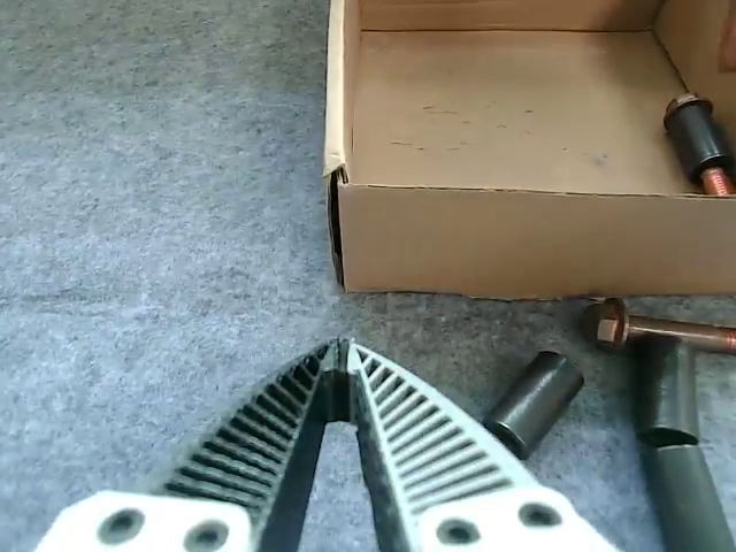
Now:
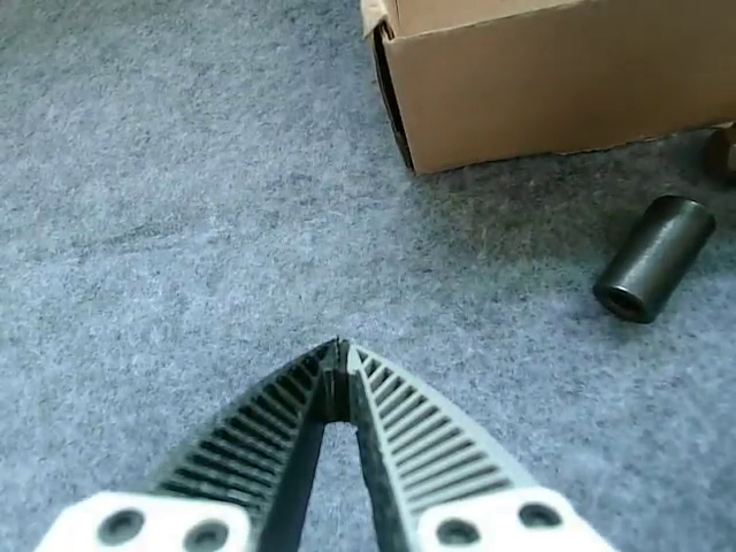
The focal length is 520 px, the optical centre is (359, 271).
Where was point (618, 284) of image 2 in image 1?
[502, 421]
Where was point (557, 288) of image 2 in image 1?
hidden
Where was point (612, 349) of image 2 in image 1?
hidden
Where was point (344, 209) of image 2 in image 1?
[274, 311]
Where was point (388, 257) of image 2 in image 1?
hidden
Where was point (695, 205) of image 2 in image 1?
[569, 363]
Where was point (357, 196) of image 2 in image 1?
[288, 300]
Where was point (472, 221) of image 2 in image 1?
[387, 342]
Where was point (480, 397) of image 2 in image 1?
hidden
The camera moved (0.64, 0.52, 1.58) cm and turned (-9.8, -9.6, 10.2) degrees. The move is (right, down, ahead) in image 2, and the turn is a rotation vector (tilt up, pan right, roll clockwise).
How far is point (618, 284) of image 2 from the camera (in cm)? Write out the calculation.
In image 1: (502, 421)
Lens distortion: small
Corrected for the turn = (502, 421) rotated by (9.8, 9.6, -10.2) degrees = (613, 299)
Parallax in y = 299 - 284 = 15 px
Pixels from centre = 299 - 271 = 28 px
Depth = (focal length * move down - pixels from centre * move ahead) / parallax = (520 * 0.52 - 28 * 1.58) / 15 = (270.4 - 44.24) / 15 = 226.16 / 15 = 15.1 cm
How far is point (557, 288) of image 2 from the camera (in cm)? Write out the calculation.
In image 1: hidden, so can't triangulate
Depth ≈ 15.9 cm
